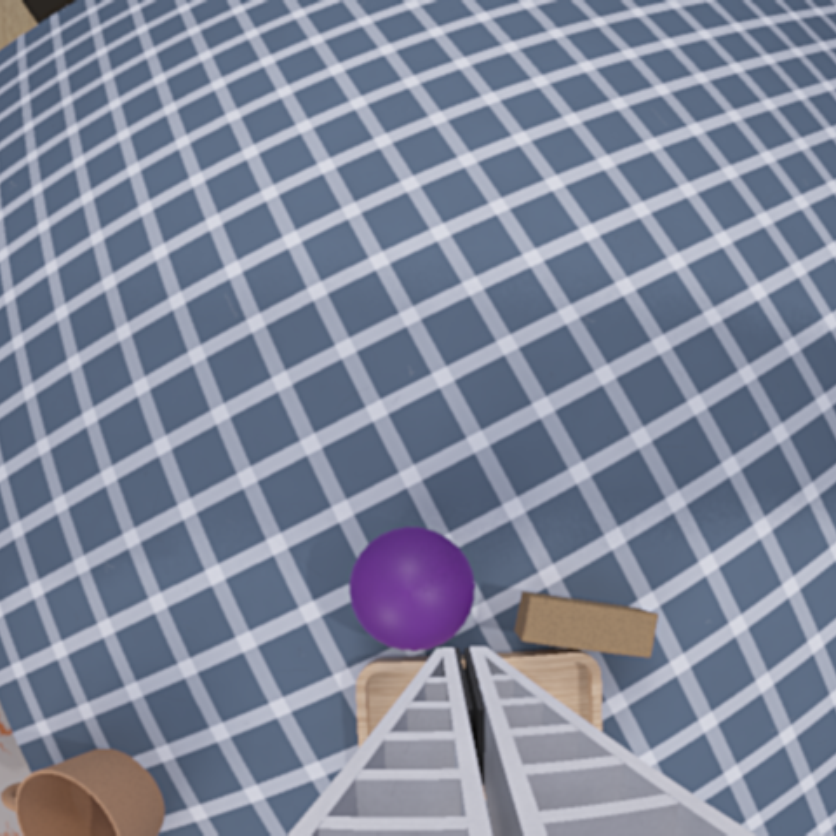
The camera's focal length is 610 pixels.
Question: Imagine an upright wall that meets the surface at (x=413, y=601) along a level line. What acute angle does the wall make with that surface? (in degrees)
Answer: 81

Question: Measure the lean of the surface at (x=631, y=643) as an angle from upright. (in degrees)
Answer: 90

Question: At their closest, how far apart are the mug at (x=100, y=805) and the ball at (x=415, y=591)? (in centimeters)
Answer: 18.9

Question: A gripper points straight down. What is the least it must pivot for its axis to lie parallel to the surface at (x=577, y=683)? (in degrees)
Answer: 90

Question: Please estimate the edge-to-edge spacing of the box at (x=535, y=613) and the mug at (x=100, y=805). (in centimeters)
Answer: 25.5

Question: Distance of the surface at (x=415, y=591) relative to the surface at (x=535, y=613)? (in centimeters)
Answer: 6.7

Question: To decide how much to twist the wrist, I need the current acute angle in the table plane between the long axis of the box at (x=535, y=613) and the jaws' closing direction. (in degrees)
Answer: 12

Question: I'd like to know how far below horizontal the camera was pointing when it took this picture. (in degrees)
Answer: 77

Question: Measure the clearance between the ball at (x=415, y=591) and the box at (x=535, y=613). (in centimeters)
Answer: 2.8

